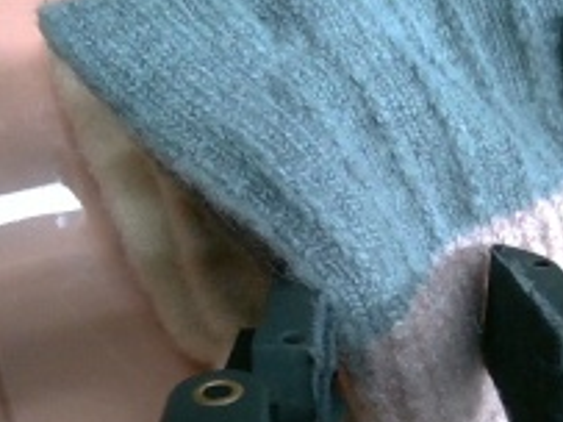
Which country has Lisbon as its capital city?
Lisbon is the capital city of Portugal.
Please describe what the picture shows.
The picture shows a close view of a blue-grey ribbed knitted item with a pale pink section between dark gripper jaws, with beige fabric beneath it and a glossy pinkish surface at the left.
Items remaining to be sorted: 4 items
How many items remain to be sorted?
4 items
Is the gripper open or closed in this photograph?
Partly open
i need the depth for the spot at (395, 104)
approx. 9.5 cm
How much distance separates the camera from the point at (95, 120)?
approx. 17.5 cm
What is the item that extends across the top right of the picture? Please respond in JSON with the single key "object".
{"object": "blue-grey ribbed knitted item"}
